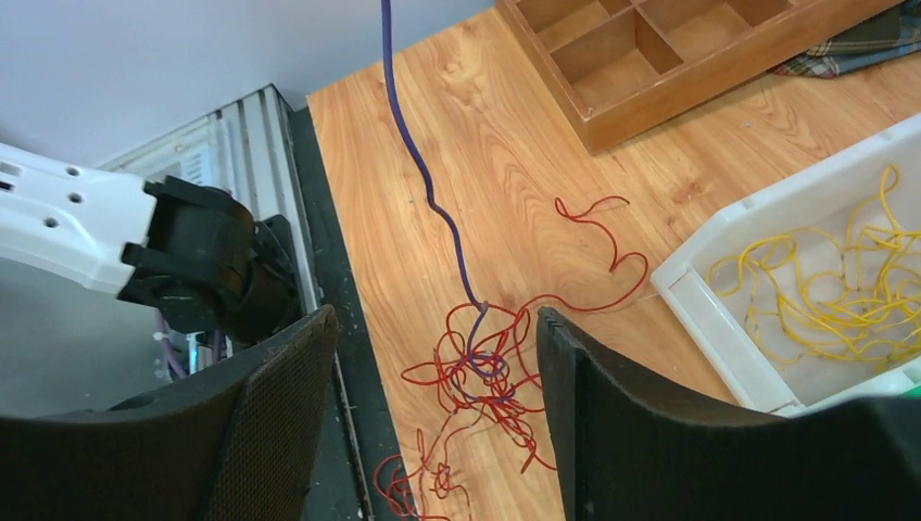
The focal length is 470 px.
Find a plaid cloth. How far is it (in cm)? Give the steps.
Pixel: (881, 40)
Edge pixels: (843, 31), (862, 68)
Apparent size = √((862 − 843)² + (68 − 31)²) = 42 px
Real size ≈ 3.3 cm
Depth = focal length × real size / apparent size = 470 × 3.3 / 42 = 36.9 cm
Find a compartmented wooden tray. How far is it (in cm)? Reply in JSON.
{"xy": [634, 59], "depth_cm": 43.0}
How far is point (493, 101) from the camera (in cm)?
46.8
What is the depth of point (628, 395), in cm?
7.9
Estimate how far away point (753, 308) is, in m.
0.314
